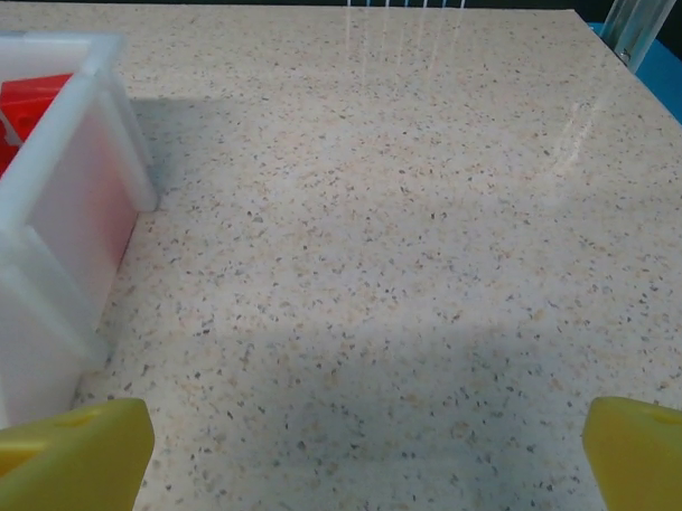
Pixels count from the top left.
Query: How far does the hand have to reach forward to get level with the white bin seen at (66, 198) (centimetres)?
Result: The white bin seen at (66, 198) is 8.3 cm ahead.
Query: For a straight-on approach to the white bin seen at (66, 198), what lateral and vertical repositioning does the gripper need first (centimetres)?
Result: The move is 10.9 cm left and 2.2 cm up.
Query: How far left/right must the TCP travel to sit in line with the red lego seen at (34, 97) (centimetres)?
Result: It's 14.0 cm left.
Query: Vertical offset of the red lego seen at (34, 97) w.r.t. gripper axis, end-effector frame. Answer in centimetres.
Result: Just 5.2 cm up.
